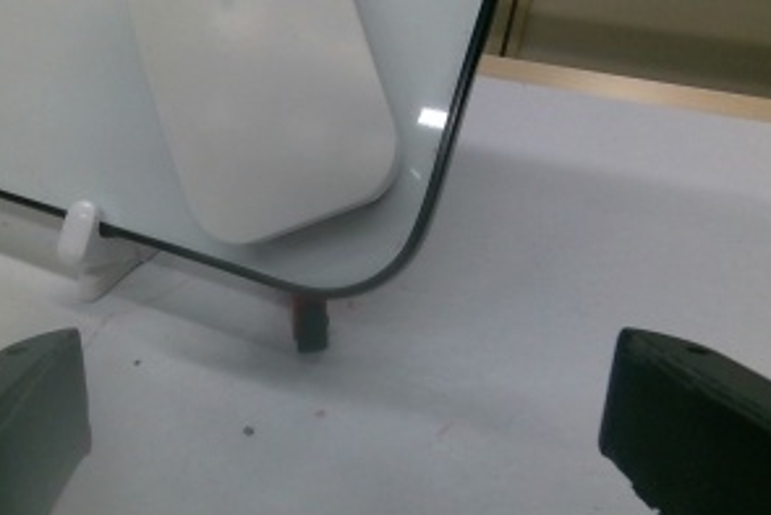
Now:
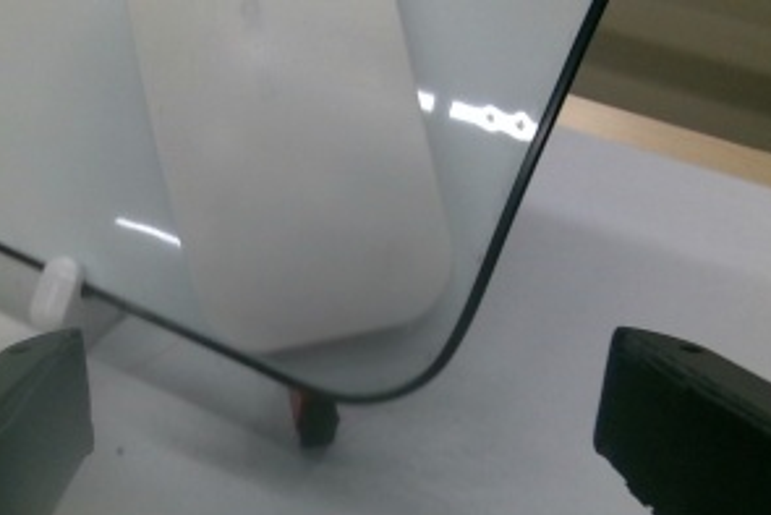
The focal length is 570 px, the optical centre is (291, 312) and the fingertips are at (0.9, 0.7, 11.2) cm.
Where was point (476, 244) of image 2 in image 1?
[430, 141]
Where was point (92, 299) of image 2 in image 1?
[110, 237]
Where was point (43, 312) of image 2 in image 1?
[67, 249]
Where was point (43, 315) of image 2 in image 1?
[68, 252]
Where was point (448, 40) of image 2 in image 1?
out of view
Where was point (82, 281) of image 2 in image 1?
[99, 219]
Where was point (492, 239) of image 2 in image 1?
[442, 136]
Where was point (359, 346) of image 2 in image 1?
[336, 240]
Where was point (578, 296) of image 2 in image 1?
[568, 224]
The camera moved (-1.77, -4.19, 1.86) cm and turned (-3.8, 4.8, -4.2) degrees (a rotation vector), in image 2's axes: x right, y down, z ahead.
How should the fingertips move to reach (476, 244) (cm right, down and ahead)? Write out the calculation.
Match in image 1: (430, 141)
Lens distortion: small
With the camera's turn undone = (430, 141) rotated by (3.8, -4.8, 4.2) degrees = (396, 111)
Disparity in y = 111 - 244 = -133 px
Pixels from centre = 111 - 312 = -201 px
Depth = (focal length * move down - pixels from centre * move ahead) / disparity = (570 * (-4.19) - (-201) * 1.86) / (-133) = (-2388.3 - (-373.86)) / (-133) = -2014.44 / (-133) = 15.1 cm
Right of the camera = (x - centre x) * depth / focal length = (476 - 291) * 15.1 / 570 = 4.9 cm
Down from the camera = (y - centre y) * depth / focal length = (244 - 312) * 15.1 / 570 = -1.8 cm
From the fingertips = (right, down, depth) - fingertips = (4.9, -1.8, 15.1) - (0.9, 0.7, 11.2) = (4.0, -2.5, 3.9) cm
Would closing now pinch that exact spot? no
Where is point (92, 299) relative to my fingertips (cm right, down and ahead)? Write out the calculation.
Match in image 1: (110, 237)
Lens distortion: small
With the camera's turn undone = (110, 237) rotated by (3.8, -4.8, 4.2) degrees = (61, 180)
Disparity in y = 180 - 299 = -119 px
Pixels from centre = 180 - 312 = -132 px
Depth = (focal length * move down - pixels from centre * move ahead) / disparity = (570 * (-4.19) - (-132) * 1.86) / (-119) = (-2388.3 - (-245.52)) / (-119) = -2142.78 / (-119) = 18.0 cm
Right of the camera = (x - centre x) * depth / focal length = (92 - 291) * 18.0 / 570 = -6.3 cm
Down from the camera = (y - centre y) * depth / focal length = (299 - 312) * 18.0 / 570 = -0.4 cm
From the fingertips = (right, down, depth) - fingertips = (-6.3, -0.4, 18.0) - (0.9, 0.7, 11.2) = (-7.2, -1.1, 6.8) cm
Would closing now pinch that exact spot? no
